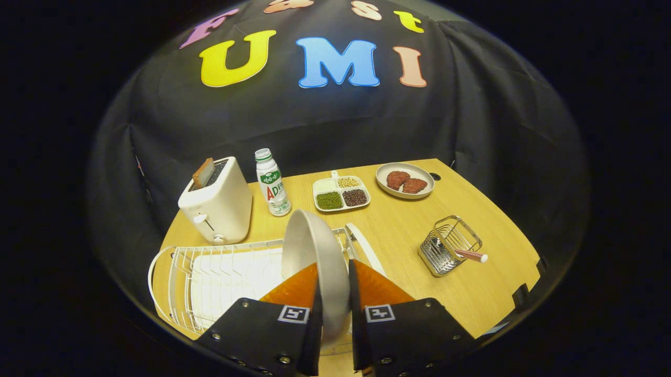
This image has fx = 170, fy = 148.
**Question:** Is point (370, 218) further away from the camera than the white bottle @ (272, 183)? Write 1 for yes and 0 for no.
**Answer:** 1

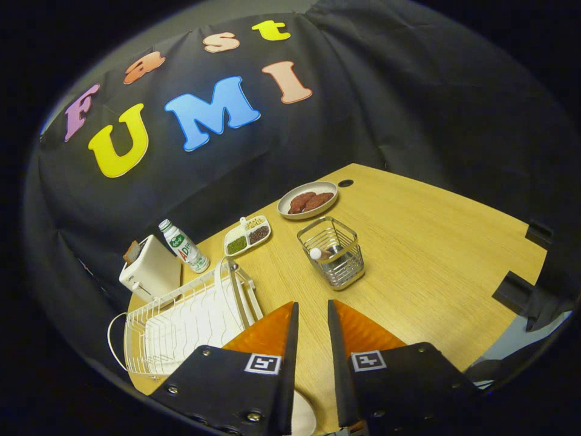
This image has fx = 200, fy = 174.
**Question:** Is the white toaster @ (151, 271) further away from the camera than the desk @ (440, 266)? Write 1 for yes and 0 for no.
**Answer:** 1

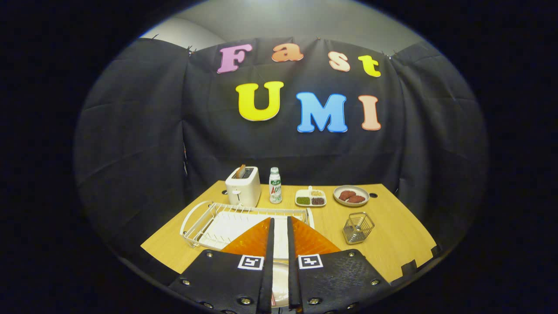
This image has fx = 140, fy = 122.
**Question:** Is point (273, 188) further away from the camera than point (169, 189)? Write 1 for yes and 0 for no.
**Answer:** 0

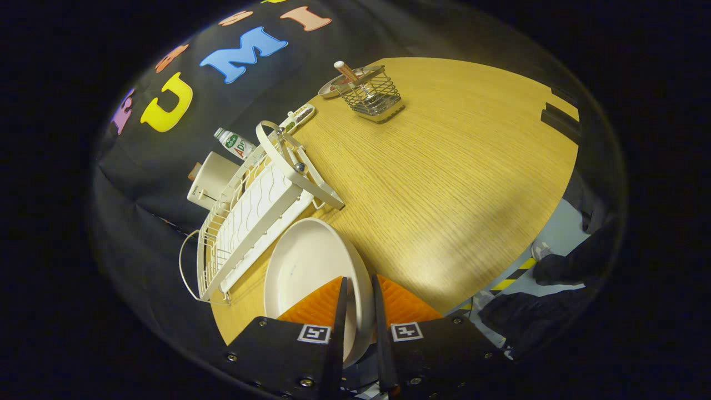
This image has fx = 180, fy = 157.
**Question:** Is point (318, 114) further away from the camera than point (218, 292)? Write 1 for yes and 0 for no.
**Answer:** 1

